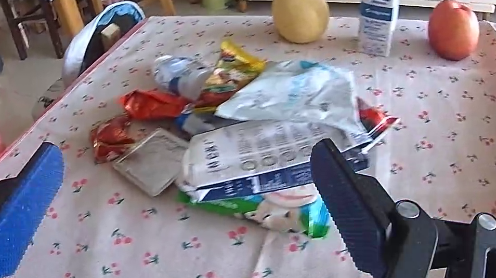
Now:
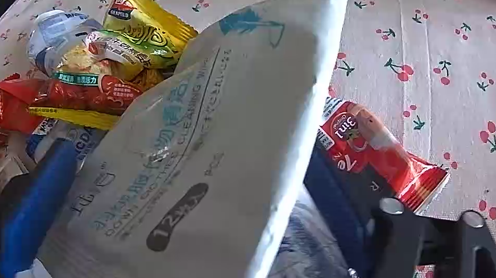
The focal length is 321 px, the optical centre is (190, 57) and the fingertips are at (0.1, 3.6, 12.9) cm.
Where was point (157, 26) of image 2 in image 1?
[252, 66]
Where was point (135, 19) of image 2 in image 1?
[239, 61]
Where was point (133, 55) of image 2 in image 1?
[246, 78]
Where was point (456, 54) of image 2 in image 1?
[406, 84]
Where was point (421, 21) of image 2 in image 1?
[387, 70]
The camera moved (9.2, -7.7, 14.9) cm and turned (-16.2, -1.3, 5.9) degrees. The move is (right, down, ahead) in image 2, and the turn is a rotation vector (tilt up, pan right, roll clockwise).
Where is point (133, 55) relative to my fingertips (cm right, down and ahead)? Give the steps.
In image 1: (246, 78)
Lens distortion: small
Without the rotation = (246, 78) rotated by (16.2, 1.3, -5.9) degrees = (252, -20)
Shift in x = 252 - 133 = 119 px
Pixels from centre = 252 - 190 = 62 px
Depth = (focal length · move right - pixels from centre · move ahead) / shift = (321 · 9.2 - 62 · 14.9) / 119 = (2953.2 - 923.8) / 119 = 2029.4 / 119 = 17.1 cm
Right of the camera = (x - centre x) · depth / focal length = (133 - 190) · 17.1 / 321 = -3.0 cm
Down from the camera = (y - centre y) · depth / focal length = (55 - 57) · 17.1 / 321 = -0.1 cm
From the fingertips = (right, down, depth) - fingertips = (-3.0, -0.1, 17.1) - (0.1, 3.6, 12.9) = (-3.1, -3.7, 4.2) cm
Between the fingers? no
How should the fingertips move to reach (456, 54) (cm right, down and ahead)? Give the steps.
In image 1: (406, 84)
Lens distortion: noticeable, but triangulation still works here
Without the rotation = (406, 84) rotated by (16.2, 1.3, -5.9) degrees = (420, -32)
Shift in y = -32 - 54 = -86 px
Pixels from centre = -32 - 57 = -89 px
Depth = (focal length · move down - pixels from centre · move ahead) / shift = (321 · (-7.7) - (-89) · 14.9) / (-86) = (-2471.7 - (-1326.1)) / (-86) = -1145.6 / (-86) = 13.3 cm
Right of the camera ≈ 14.9 cm
Down from the camera ≈ -0.2 cm
From the fingertips = (right, down, depth) - fingertips = (14.9, -0.2, 13.3) - (0.1, 3.6, 12.9) = (14.8, -3.8, 0.4) cm
Between the fingers? no
